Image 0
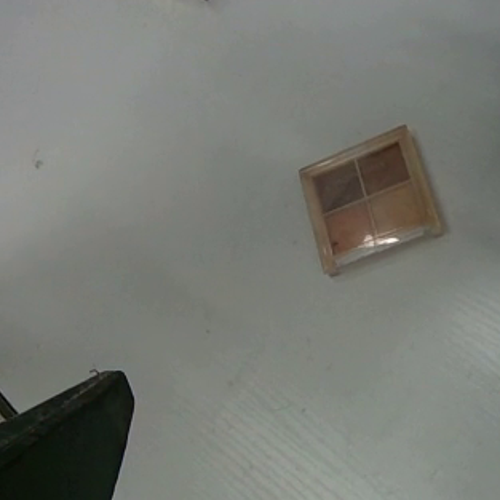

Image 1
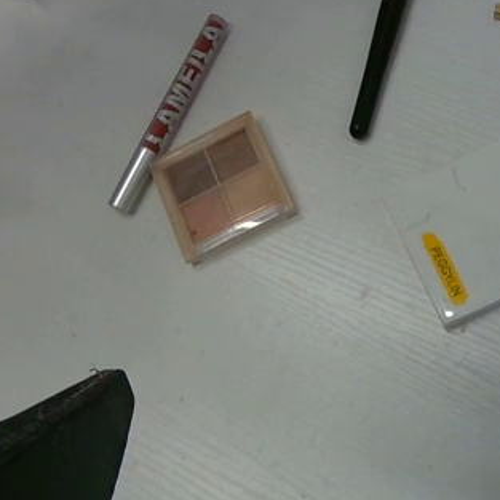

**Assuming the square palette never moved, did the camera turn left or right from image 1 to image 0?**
Left.

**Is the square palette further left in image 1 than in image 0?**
Yes.

